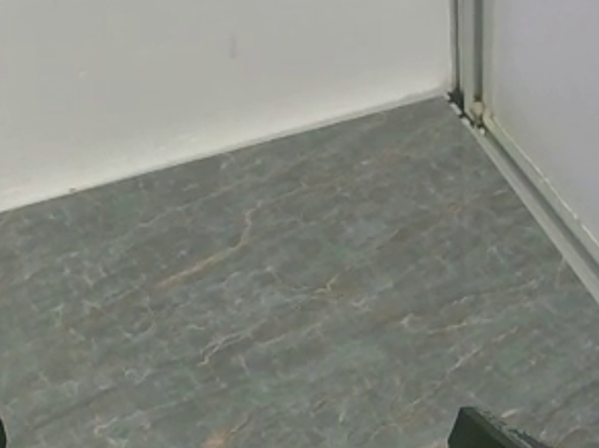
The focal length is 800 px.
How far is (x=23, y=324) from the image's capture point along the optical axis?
2.004 ft

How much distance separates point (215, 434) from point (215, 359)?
6.6 centimetres

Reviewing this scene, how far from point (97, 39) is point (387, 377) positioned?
1.303 ft

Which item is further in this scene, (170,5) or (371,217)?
(170,5)

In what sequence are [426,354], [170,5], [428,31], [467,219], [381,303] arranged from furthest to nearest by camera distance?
[428,31] → [170,5] → [467,219] → [381,303] → [426,354]

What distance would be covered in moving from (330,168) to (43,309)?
272 millimetres

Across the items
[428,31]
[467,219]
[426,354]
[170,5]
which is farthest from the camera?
[428,31]

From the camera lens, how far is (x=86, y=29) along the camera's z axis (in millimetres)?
699

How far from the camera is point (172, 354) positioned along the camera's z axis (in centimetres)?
56.0

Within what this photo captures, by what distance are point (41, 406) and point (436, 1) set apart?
49.9 cm

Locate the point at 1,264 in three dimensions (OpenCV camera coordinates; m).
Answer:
(-0.259, 0.035, 0.676)

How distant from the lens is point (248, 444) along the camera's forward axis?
19.25 inches

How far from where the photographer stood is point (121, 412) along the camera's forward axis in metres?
0.53

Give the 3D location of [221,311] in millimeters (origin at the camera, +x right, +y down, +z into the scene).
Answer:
(-58, 66, 588)

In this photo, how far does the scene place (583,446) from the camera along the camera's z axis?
457 mm

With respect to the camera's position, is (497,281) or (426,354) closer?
(426,354)

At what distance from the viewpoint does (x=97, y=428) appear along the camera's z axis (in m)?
0.52

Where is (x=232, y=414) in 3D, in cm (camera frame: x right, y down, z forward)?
(-4.4, 12.4, 51.0)

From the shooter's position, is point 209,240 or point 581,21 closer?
point 581,21

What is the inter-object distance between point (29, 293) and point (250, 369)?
217 millimetres

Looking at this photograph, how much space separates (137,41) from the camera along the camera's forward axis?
71.6 centimetres

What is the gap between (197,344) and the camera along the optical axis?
0.56 m

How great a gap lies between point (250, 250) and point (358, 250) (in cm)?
8.6
